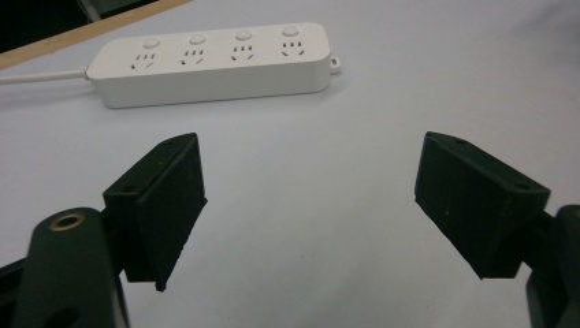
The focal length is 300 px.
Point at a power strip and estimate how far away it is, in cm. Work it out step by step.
Location: (212, 64)
Edges: (85, 75), (330, 55)
Size in the image = sqrt((330 - 85)**2 + (75 - 55)**2) = 246 px
Real size ~ 20.0 cm
Depth = focal length * real size / size in the image = 300 * 20.0 / 246 = 24.4 cm
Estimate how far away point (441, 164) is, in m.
0.094
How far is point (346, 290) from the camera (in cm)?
15.4
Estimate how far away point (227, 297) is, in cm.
15.5
